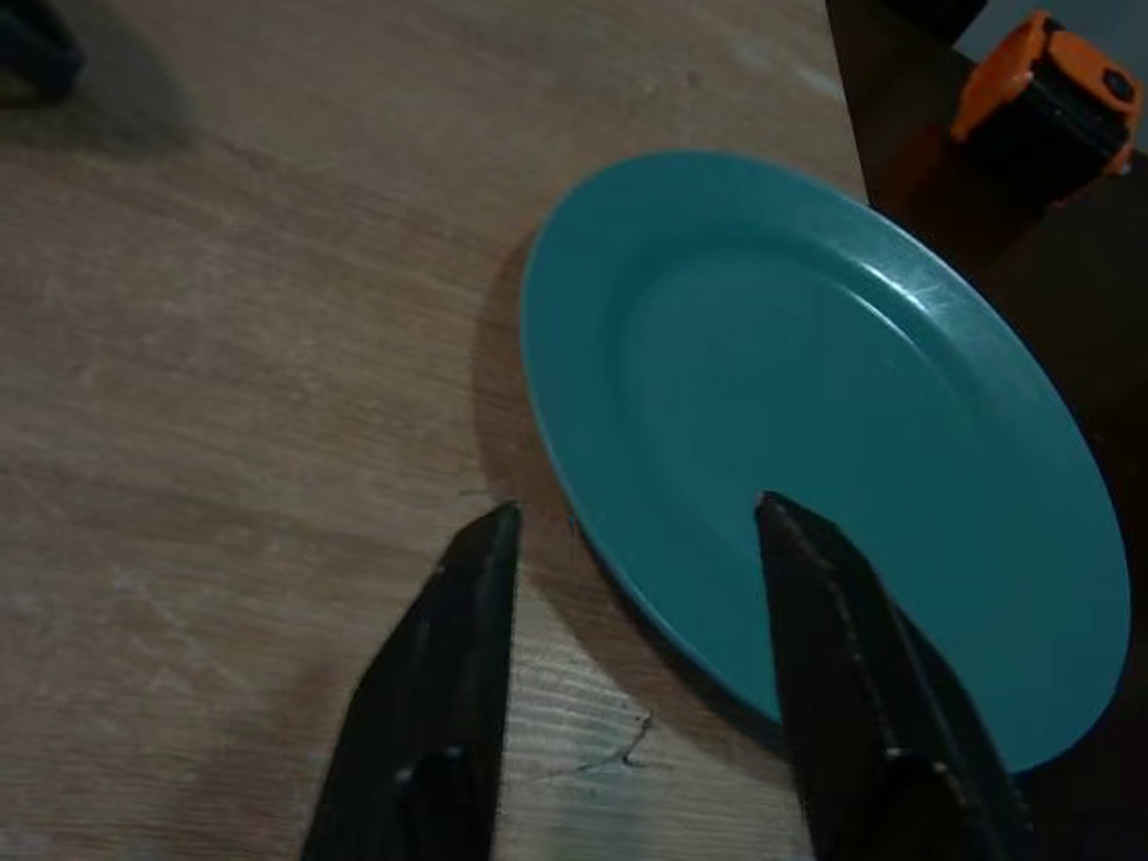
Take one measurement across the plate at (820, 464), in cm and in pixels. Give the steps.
Physical size ≈ 20.1 cm
Edges: (568, 195), (1077, 738)
Size in the image = √((1077 − 568)² + (738 − 195)²) = 744 px
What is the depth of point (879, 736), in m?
0.063
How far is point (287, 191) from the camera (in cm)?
19.5
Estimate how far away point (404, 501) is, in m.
0.162
